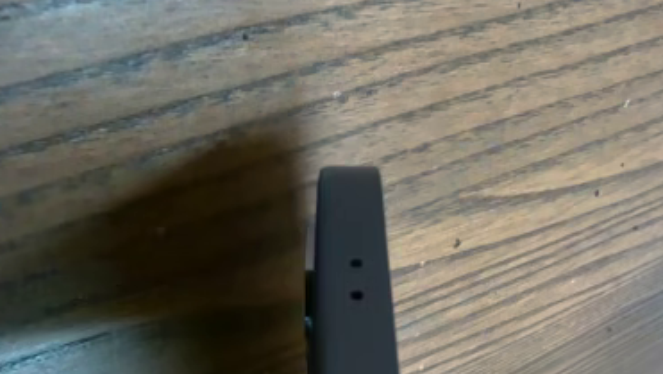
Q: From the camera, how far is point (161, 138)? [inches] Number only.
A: 3.1
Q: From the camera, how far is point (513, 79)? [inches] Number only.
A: 4.3
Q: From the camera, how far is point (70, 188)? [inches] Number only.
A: 2.9
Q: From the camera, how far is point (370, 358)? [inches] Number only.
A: 3.0
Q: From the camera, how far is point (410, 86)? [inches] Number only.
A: 3.8
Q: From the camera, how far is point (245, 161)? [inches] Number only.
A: 3.4
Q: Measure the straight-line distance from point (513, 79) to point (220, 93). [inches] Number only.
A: 2.3
